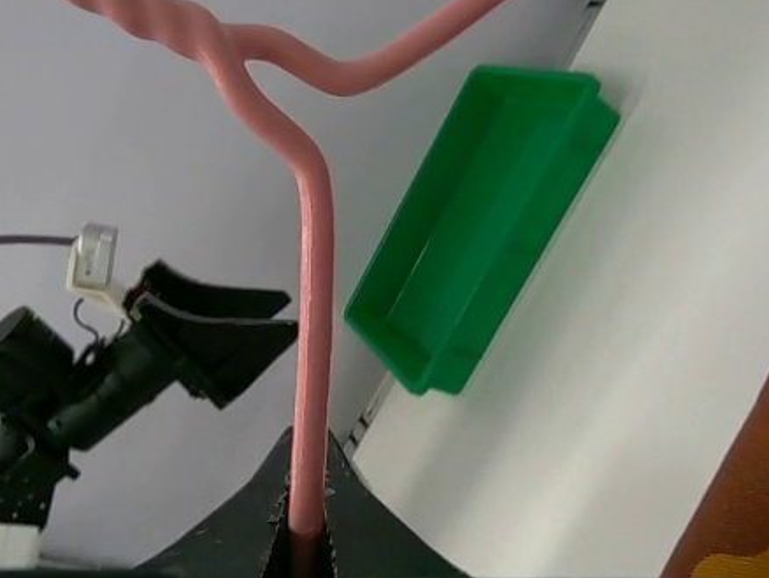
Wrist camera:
> longest dimension the green tray
Measure in meters. No need to be exact.
0.37 m
> What's the distance to the green tray from the camera position, in meters? No need to be exact.
0.83 m
